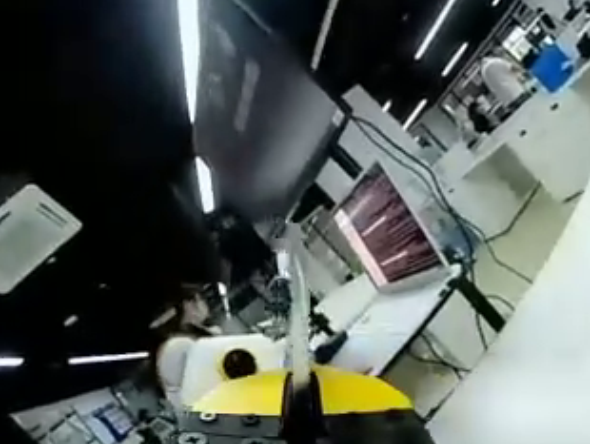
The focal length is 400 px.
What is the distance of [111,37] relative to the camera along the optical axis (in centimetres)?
210.1

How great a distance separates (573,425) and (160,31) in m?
2.762

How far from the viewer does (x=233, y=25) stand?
61.6 cm

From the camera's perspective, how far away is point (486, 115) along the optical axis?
4.406 metres

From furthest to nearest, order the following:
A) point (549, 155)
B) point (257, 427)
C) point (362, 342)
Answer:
1. point (549, 155)
2. point (362, 342)
3. point (257, 427)

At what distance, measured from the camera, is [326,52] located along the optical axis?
4106mm

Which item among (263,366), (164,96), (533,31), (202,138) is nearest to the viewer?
(263,366)

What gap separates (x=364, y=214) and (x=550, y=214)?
107.71 inches

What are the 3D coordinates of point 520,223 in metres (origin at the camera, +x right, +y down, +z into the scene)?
(2.085, 0.047, 3.321)

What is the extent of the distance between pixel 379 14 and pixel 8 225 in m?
4.179

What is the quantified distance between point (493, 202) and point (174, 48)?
10.197ft

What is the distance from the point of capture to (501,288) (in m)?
2.574

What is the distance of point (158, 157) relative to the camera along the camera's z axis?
344.4cm

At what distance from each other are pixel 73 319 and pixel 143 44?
376.3 centimetres

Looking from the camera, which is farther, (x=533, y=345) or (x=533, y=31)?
(x=533, y=31)

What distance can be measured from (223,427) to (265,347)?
183mm

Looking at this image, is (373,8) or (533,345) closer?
(533,345)

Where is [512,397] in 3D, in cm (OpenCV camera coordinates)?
(27.7, 23.1, 42.9)

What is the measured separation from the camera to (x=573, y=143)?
89.34 inches

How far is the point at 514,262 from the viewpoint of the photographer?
2.732 m

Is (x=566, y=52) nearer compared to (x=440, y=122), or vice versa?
(x=566, y=52)

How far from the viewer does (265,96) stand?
0.675 meters

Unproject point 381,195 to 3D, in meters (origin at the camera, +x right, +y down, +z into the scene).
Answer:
(0.160, -0.049, 0.735)
